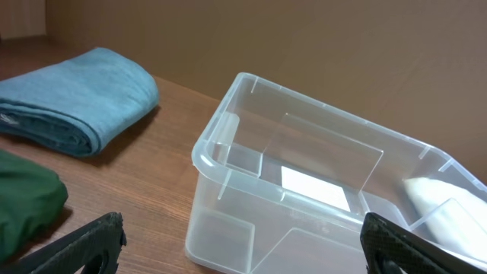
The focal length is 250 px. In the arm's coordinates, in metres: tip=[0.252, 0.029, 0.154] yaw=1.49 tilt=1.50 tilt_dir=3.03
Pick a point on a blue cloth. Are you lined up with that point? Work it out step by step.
Blue cloth: at (71, 103)
Where the gripper would land, going straight down: below the image
Offset right in the image ~ -0.196 m
Offset up in the image ~ 0.233 m
Image right, in the arm's axes = (cos(yaw), sin(yaw)) = (cos(1.49), sin(1.49)) = (0.081, 0.997)
Image up, in the arm's axes = (-sin(yaw), cos(yaw)) = (-0.997, 0.081)
Move = offset right * image right + offset up * image up = -0.196 * (0.081, 0.997) + 0.233 * (-0.997, 0.081) = (-0.248, -0.177) m
Goal = tip + move = (0.252, 0.029) + (-0.248, -0.177) = (0.004, -0.148) m
Length of the move = sqrt((-0.248)**2 + (-0.177)**2) = 0.305 m
Lined up (within 0.02 m)? 0.305 >= 0.02, so no
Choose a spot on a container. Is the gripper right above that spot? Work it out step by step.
Container: at (303, 167)
Where the gripper would land, going straight down: below the image
Offset right in the image ~ 0.174 m
Offset up in the image ~ 0.311 m
Image right, in the arm's axes = (cos(yaw), sin(yaw)) = (cos(1.49), sin(1.49)) = (0.081, 0.997)
Image up, in the arm's axes = (-sin(yaw), cos(yaw)) = (-0.997, 0.081)
Move = offset right * image right + offset up * image up = 0.174 * (0.081, 0.997) + 0.311 * (-0.997, 0.081) = (-0.296, 0.199) m
Goal = tip + move = (0.252, 0.029) + (-0.296, 0.199) = (-0.044, 0.228) m
Length of the move = sqrt((-0.296)**2 + 0.199**2) = 0.357 m
Lined up (within 0.02 m)? 0.357 >= 0.02, so no
